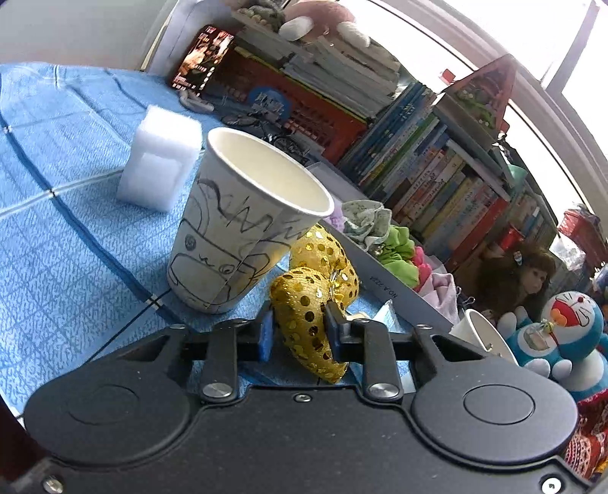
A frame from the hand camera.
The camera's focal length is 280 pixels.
Q: If the robot picked up the gold sequin bow, which horizontal direction would it need to carry it to reach the white foam block near (x=160, y=167)?
A: left
Q: To reach the gold sequin bow in this image, which way should the drawn-on paper cup go vertically?
A: down
Q: Is the drawn-on paper cup narrow enough for the jaws at an opening of 40 millimetres?
A: nope
Q: To get the gold sequin bow to the white foam block near (x=160, y=167), which way does it have to go in the frame: down or up?
A: up
